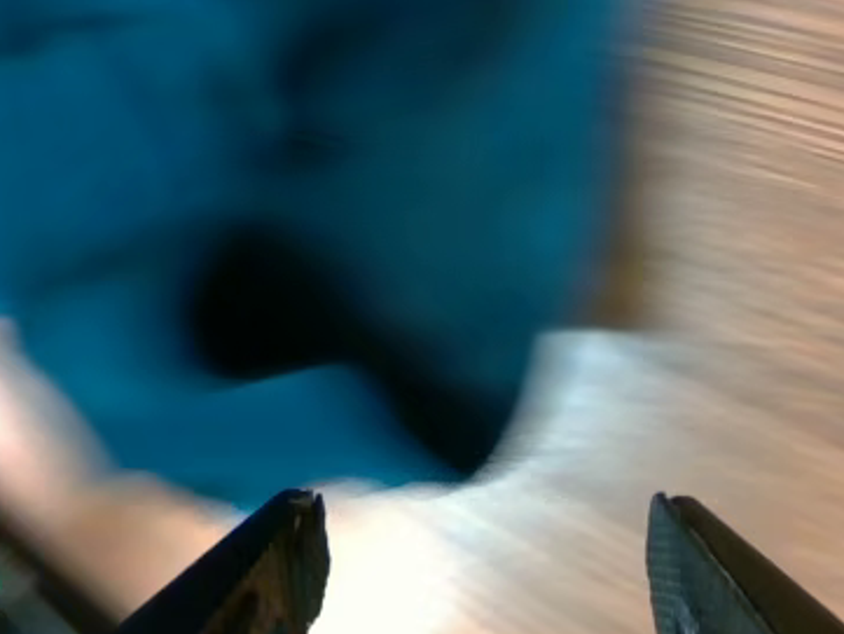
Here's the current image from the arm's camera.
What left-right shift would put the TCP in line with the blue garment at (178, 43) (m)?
left: 0.077
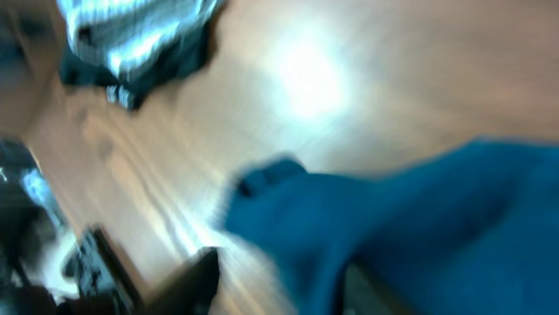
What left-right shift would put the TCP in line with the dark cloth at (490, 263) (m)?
right: 0.152
